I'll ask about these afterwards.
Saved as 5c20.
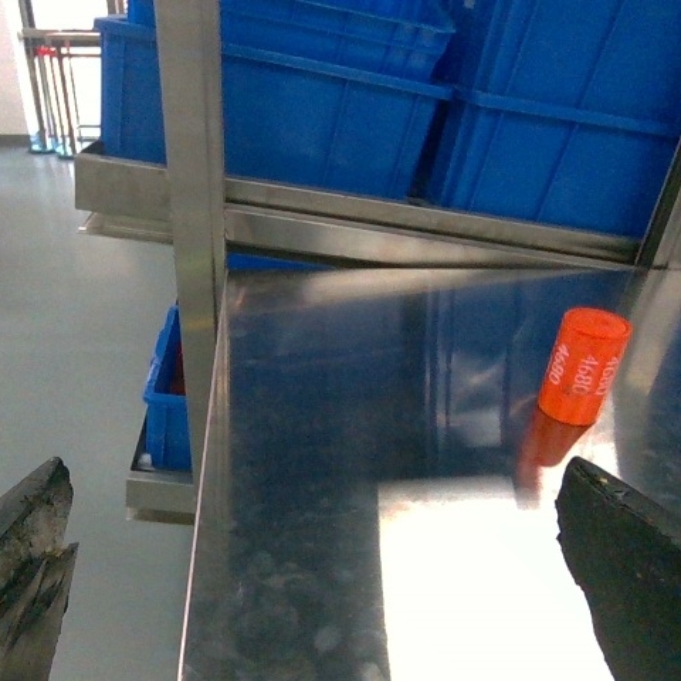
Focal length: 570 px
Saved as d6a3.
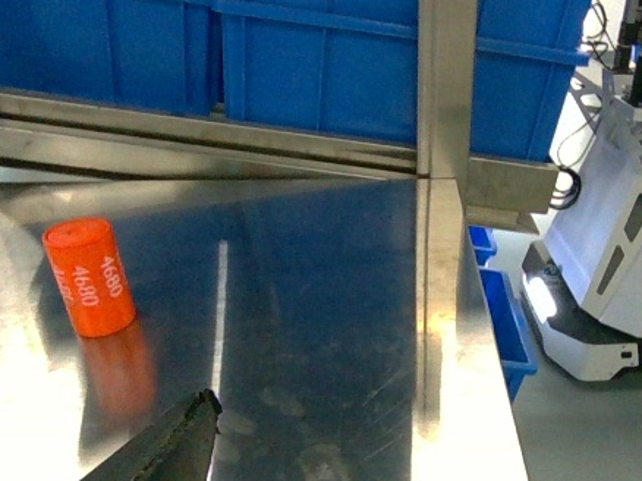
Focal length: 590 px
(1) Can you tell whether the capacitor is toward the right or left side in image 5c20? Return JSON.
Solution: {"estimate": "right"}
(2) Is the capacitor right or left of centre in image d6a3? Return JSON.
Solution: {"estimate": "left"}
